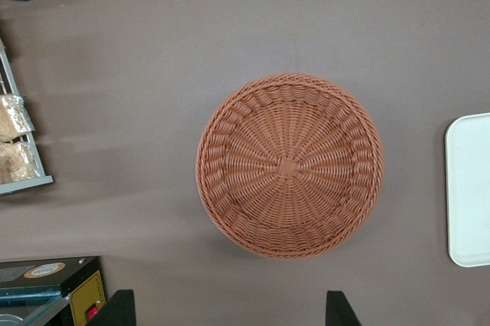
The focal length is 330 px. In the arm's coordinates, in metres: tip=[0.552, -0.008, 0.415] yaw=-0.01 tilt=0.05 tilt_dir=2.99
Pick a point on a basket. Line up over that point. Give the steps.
Basket: pixel (289, 170)
Where the gripper would land: (261, 184)
Gap right in the picture ≈ 0.049 m
Gap up in the picture ≈ 0.024 m
Picture right, in the arm's axes = (cos(yaw), sin(yaw)) = (cos(-0.01), sin(-0.01)) = (1.000, -0.010)
Picture up, in the arm's axes = (-sin(yaw), cos(yaw)) = (0.010, 1.000)
Move = gap right × picture right + gap up × picture up = 0.049 × (1.000, -0.010) + 0.024 × (0.010, 1.000) = (0.049, 0.024) m
Goal = tip + move = (0.552, -0.008) + (0.049, 0.024) = (0.601, 0.016) m
Distance to move = √(0.049² + 0.024²) = 0.055 m
Lined up before the move (within 0.02 m)? 0.055 ≥ 0.02, so no
